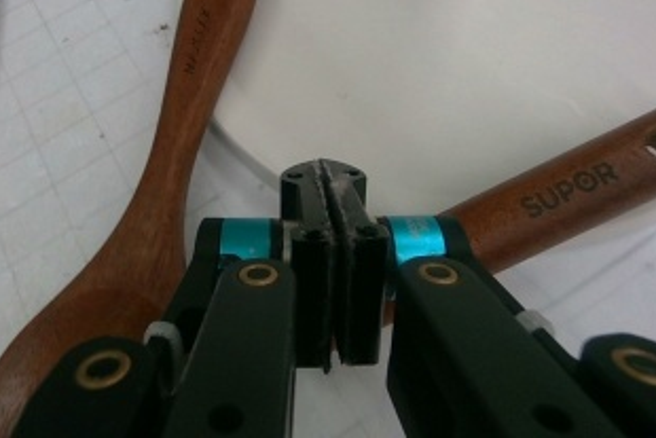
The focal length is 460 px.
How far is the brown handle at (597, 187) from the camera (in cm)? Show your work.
True span ≈ 1.8 cm
Endpoints: (577, 146), (611, 217)
Apparent span = √((611 - 577)² + (217 - 146)²) = 79 px
Depth = focal length · true span / apparent span = 460 · 1.8 / 79 = 10.5 cm
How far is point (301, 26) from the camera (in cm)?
16.2
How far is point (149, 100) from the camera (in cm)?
17.2
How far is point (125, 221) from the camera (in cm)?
12.8
